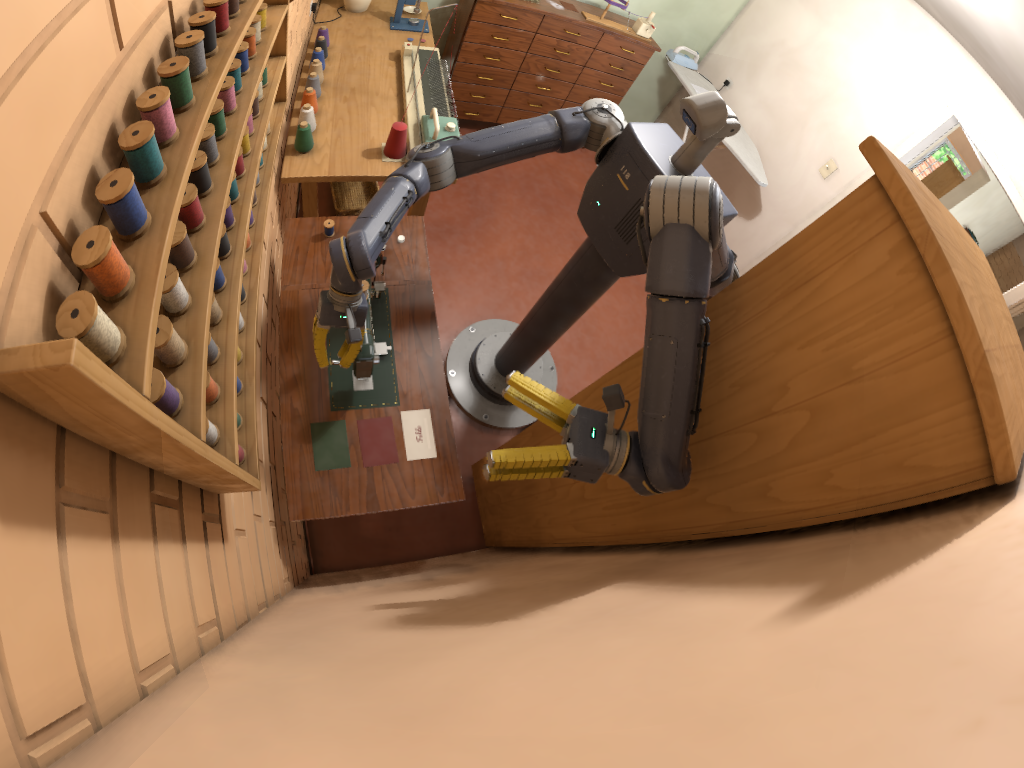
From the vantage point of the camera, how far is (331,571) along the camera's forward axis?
1.564 m

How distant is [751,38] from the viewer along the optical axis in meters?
2.053

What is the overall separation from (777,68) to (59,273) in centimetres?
325.7

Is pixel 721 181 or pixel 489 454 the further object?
pixel 721 181

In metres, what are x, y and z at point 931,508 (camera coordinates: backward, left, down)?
(-0.318, -0.452, 0.134)

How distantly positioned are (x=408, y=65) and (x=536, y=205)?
123.2 centimetres

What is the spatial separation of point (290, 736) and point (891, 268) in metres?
0.641

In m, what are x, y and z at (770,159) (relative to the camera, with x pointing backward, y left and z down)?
(-2.215, -1.602, -1.391)

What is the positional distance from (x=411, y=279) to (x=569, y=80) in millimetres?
1973

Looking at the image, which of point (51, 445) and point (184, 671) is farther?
point (184, 671)

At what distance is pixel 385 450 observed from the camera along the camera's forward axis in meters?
1.066

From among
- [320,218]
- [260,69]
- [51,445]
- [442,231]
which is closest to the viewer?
[51,445]

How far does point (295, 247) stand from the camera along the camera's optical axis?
3.812 ft

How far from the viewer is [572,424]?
591 mm

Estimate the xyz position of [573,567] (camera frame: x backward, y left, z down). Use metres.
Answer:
(-0.781, -0.114, 0.341)

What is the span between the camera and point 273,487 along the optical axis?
1044mm

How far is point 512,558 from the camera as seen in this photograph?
1181 mm

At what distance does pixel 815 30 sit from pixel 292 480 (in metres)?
3.336

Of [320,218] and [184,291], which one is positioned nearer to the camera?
[184,291]

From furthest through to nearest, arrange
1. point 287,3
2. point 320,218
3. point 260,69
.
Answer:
1. point 320,218
2. point 287,3
3. point 260,69

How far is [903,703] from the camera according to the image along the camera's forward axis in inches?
3.73

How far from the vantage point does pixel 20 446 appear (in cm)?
14.3

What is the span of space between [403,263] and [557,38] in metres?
1.827
